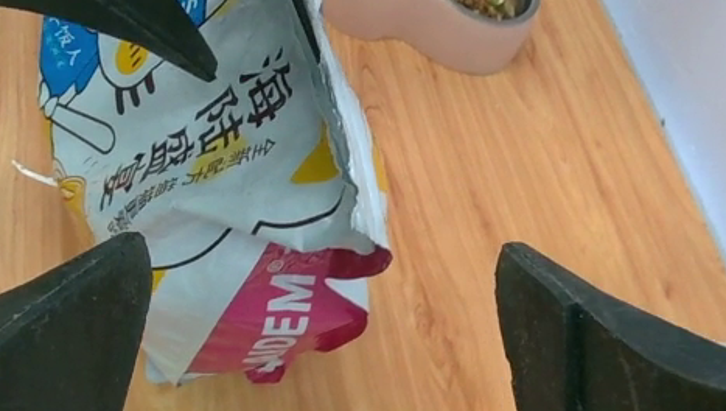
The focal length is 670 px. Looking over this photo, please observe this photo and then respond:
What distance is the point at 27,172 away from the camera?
41.7cm

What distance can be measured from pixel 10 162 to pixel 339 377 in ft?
0.830

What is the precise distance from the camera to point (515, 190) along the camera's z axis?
57.8cm

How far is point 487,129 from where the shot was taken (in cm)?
59.7

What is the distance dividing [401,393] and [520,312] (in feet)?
1.152

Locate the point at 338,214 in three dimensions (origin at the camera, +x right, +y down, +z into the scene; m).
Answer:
(-0.008, 0.002, 0.206)

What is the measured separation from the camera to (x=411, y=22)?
582 mm

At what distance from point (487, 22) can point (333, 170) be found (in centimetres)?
41.3

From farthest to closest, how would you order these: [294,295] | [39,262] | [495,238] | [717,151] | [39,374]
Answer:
[717,151] > [495,238] > [39,262] > [294,295] > [39,374]

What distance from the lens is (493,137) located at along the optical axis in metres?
0.594

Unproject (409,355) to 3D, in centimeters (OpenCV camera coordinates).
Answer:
(3.2, 10.5, 47.4)

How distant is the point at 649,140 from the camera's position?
68.3 cm

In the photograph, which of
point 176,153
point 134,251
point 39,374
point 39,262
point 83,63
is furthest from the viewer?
point 39,262

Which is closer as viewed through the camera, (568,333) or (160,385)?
(568,333)

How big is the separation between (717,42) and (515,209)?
0.293 m

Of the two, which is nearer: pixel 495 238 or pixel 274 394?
pixel 274 394

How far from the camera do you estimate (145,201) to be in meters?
0.256

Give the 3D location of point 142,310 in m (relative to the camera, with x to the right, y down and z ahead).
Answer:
(-0.048, 0.022, 0.143)

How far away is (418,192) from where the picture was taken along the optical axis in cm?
53.7

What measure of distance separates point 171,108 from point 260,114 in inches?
2.17

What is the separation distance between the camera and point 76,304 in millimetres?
110

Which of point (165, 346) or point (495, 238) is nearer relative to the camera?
point (165, 346)

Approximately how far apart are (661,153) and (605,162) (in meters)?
0.084
